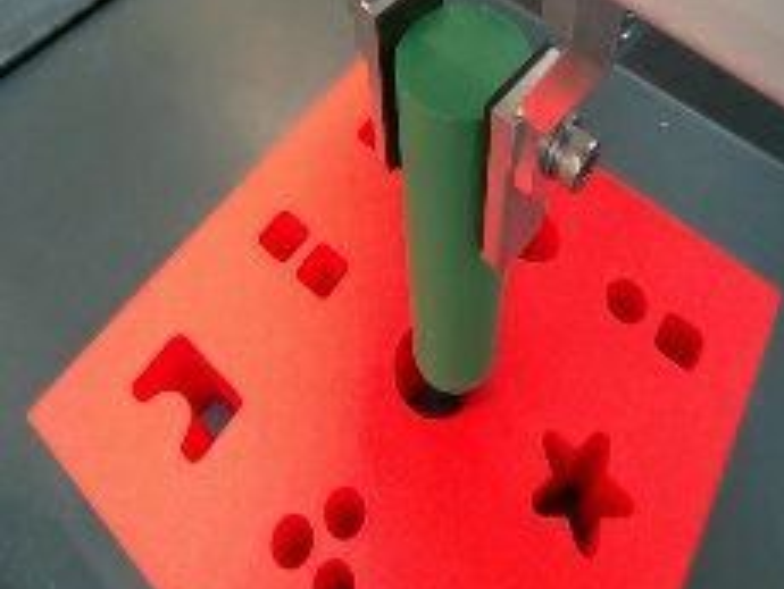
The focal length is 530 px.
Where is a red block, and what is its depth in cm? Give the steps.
Location: (243, 427)
Edges: (122, 317), (691, 562)
Size in the image = √((691 − 122)² + (562 − 317)²) = 620 px
Actual size ≈ 23.8 cm
Distance = focal length × actual size ÷ size in the image = 530 × 23.8 ÷ 620 = 20.3 cm
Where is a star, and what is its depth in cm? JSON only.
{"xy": [581, 488], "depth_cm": 23.1}
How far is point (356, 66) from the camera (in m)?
0.296
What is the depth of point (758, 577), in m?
0.234
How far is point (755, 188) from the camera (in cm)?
32.8
